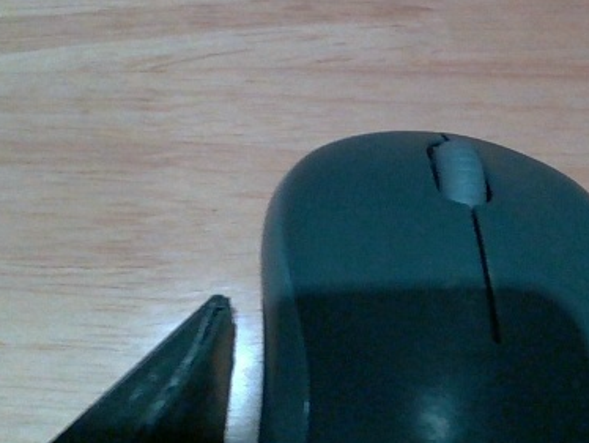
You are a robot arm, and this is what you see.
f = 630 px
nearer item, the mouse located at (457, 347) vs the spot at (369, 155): The mouse located at (457, 347).
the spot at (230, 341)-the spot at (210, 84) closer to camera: The spot at (230, 341).
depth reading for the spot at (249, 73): 0.14 metres.
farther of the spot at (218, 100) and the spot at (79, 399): The spot at (218, 100).
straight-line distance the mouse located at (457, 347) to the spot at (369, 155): 0.04 metres.
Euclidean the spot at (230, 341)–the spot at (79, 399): 0.03 metres.
